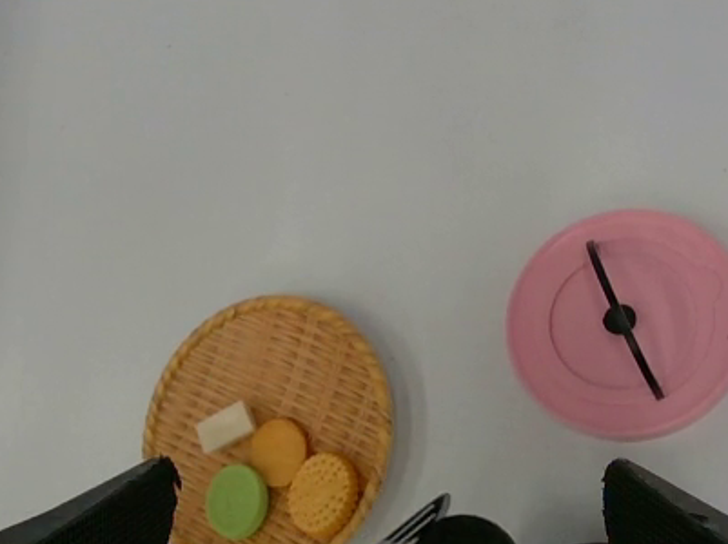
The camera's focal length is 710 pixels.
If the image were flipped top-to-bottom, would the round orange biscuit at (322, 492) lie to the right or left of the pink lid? left
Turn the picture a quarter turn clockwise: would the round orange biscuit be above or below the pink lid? above
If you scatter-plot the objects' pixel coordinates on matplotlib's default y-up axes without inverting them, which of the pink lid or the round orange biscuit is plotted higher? the round orange biscuit
